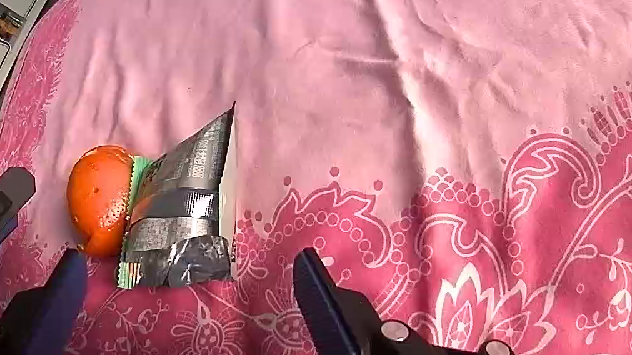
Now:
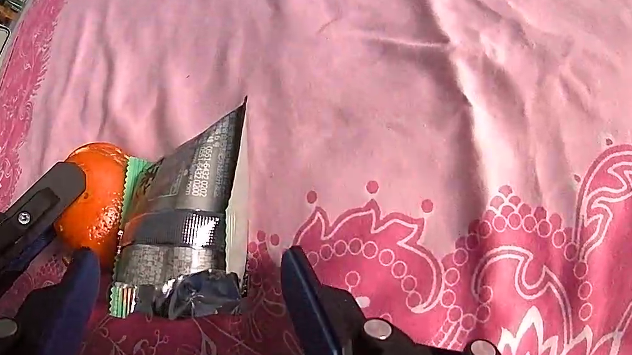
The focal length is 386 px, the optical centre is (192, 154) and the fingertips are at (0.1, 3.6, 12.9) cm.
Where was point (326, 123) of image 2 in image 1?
[300, 124]
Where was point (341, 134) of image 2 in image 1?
[311, 132]
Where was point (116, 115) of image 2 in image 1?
[125, 122]
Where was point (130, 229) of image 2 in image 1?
[138, 210]
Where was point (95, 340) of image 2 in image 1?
[103, 315]
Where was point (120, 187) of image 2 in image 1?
[127, 181]
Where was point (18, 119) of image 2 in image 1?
[31, 126]
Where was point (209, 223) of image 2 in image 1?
[205, 198]
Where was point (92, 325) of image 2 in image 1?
[99, 301]
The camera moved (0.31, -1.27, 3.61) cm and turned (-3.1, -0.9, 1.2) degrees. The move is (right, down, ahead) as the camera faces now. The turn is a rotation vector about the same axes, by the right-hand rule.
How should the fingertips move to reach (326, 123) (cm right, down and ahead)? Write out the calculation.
In image 1: (300, 124)
Lens distortion: small
With the camera's turn undone = (300, 124) rotated by (3.1, 0.9, -1.2) degrees = (306, 100)
Shift in y = 100 - 123 = -23 px
Pixels from centre = 100 - 154 = -54 px
Depth = (focal length × move down - pixels from centre × move ahead) / shift = (386 × (-1.27) - (-54) × 3.61) / (-23) = (-490.22 - (-194.94)) / (-23) = -295.28 / (-23) = 12.8 cm
Right of the camera ≈ 4.7 cm
Down from the camera ≈ -1.1 cm
From the fingertips = (right, down, depth) - fingertips = (4.7, -1.1, 12.8) - (0.1, 3.6, 12.9) = (4.6, -4.7, -0.1) cm
Would the fingertips close on that exact spot? no
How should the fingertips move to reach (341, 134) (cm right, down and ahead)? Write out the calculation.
In image 1: (311, 132)
Lens distortion: small
With the camera's turn undone = (311, 132) rotated by (3.1, 0.9, -1.2) degrees = (318, 108)
Shift in y = 108 - 134 = -26 px
Pixels from centre = 108 - 154 = -46 px
Depth = (focal length × move down - pixels from centre × move ahead) / shift = (386 × (-1.27) - (-46) × 3.61) / (-26) = (-490.22 - (-166.06)) / (-26) = -324.16 / (-26) = 12.5 cm
Right of the camera ≈ 5.1 cm
Down from the camera ≈ -0.7 cm
From the fingertips = (right, down, depth) - fingertips = (5.1, -0.7, 12.5) - (0.1, 3.6, 12.9) = (5.0, -4.3, -0.4) cm
Would the fingertips close on that exact spot? no
